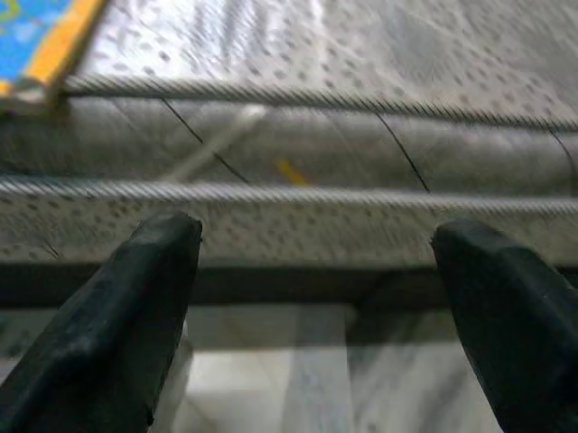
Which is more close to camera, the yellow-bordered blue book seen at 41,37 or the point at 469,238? The point at 469,238.
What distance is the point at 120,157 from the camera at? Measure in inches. 8.9in.
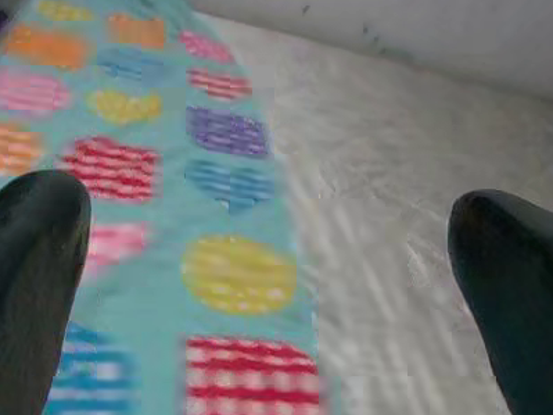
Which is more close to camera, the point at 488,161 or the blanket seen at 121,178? The blanket seen at 121,178.
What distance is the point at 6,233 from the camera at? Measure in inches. 2.9in.
